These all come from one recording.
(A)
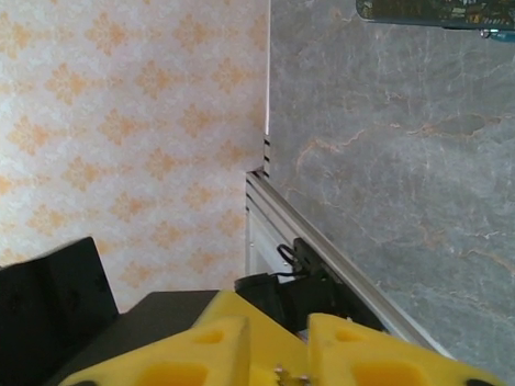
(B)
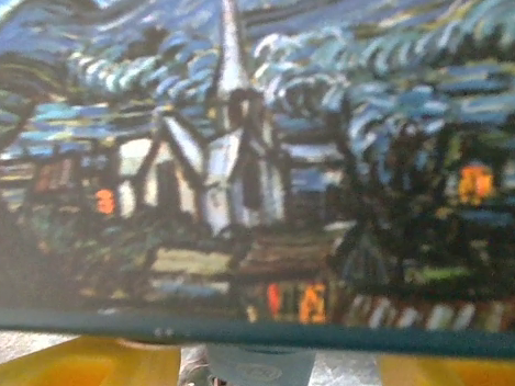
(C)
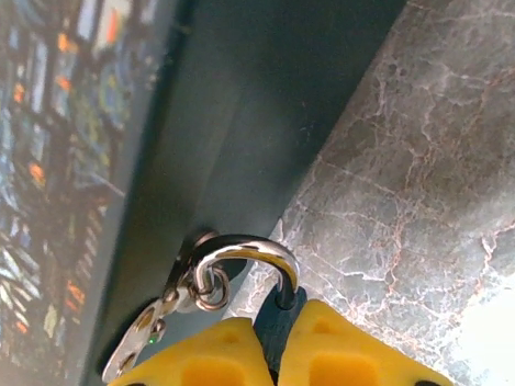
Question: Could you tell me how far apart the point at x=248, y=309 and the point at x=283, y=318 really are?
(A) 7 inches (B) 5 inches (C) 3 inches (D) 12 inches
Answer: (C) 3 inches

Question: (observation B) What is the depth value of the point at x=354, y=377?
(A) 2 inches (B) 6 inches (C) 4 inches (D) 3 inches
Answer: (C) 4 inches

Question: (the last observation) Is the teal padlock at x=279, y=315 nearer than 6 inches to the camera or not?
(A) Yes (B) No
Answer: (A) Yes

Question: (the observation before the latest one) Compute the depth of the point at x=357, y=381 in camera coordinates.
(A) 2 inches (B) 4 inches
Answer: (B) 4 inches

